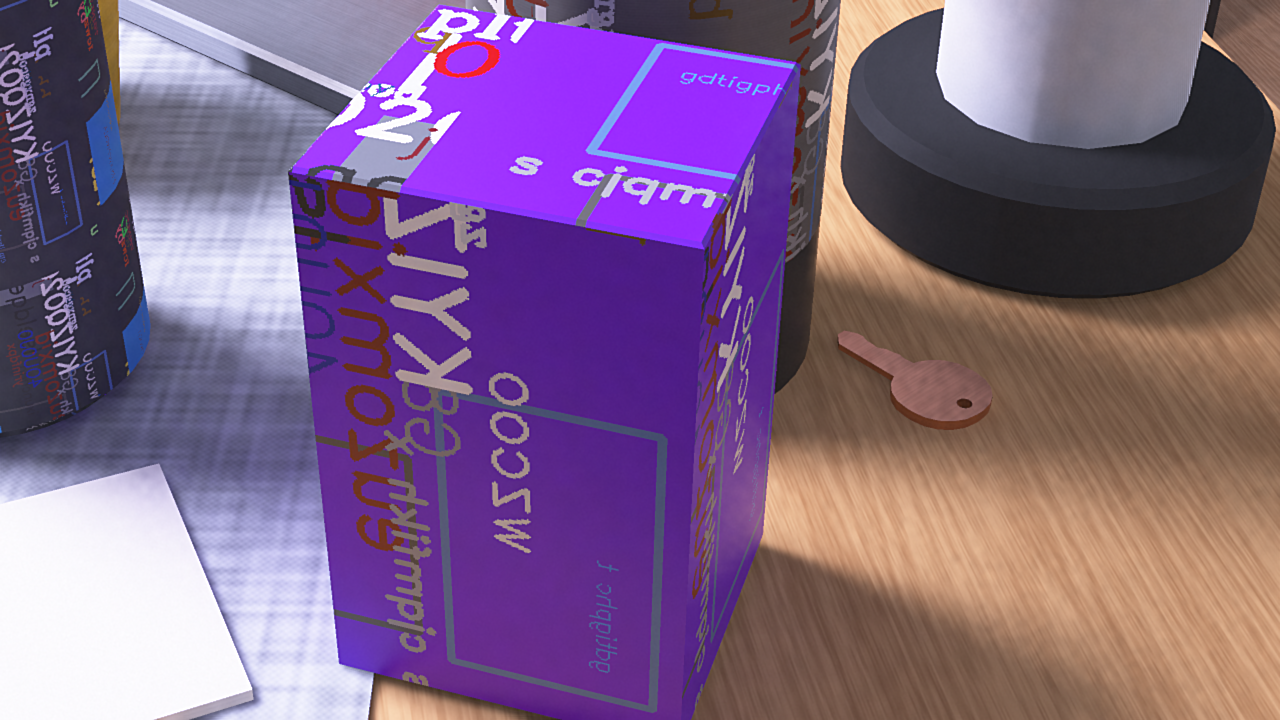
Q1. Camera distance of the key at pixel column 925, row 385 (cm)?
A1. 48 centimetres

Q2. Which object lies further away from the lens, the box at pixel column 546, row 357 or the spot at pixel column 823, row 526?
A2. The spot at pixel column 823, row 526

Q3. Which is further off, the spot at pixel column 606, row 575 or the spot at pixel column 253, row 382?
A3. The spot at pixel column 253, row 382

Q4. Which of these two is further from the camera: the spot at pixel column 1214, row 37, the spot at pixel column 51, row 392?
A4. The spot at pixel column 1214, row 37

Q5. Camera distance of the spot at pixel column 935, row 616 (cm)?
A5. 42 centimetres

